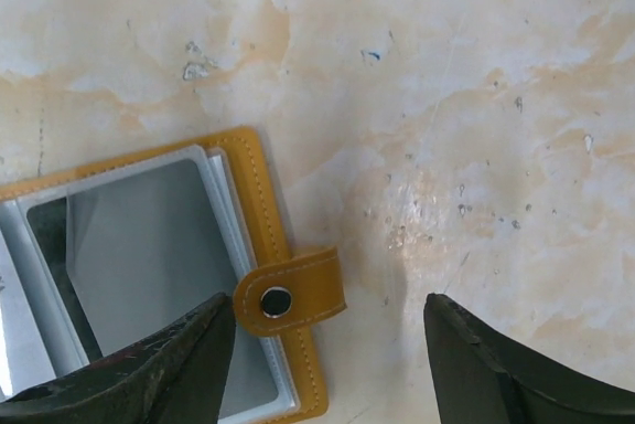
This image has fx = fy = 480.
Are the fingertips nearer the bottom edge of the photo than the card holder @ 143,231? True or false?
true
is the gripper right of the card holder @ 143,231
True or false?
true
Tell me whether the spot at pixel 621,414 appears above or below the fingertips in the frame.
below
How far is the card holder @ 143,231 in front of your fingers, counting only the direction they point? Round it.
about 2 centimetres
